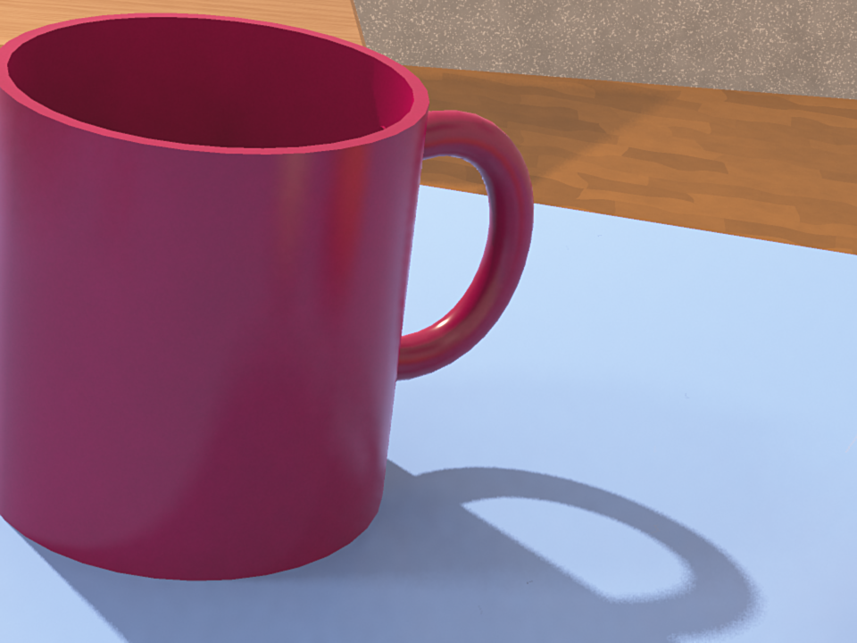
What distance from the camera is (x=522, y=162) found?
0.43 metres

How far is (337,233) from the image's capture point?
0.37 meters

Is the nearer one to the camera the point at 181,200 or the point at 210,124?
the point at 181,200

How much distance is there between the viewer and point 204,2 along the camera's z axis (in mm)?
2039

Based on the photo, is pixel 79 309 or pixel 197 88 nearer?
pixel 79 309

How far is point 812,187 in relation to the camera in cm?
312.4

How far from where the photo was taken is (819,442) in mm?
478

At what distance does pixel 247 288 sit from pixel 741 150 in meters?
2.95

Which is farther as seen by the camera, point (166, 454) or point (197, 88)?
point (197, 88)

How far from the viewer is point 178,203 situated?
35.8 cm

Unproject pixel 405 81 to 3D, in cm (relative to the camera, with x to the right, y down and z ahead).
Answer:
(-0.5, -4.9, 40.6)

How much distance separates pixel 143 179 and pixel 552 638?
0.12m

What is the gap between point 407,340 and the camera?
44.3 centimetres

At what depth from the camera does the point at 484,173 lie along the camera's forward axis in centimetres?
43.3

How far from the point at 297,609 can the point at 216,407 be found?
4.3 centimetres

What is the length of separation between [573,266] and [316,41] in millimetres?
156

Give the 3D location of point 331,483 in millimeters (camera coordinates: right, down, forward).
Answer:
(-19, 32, 398)
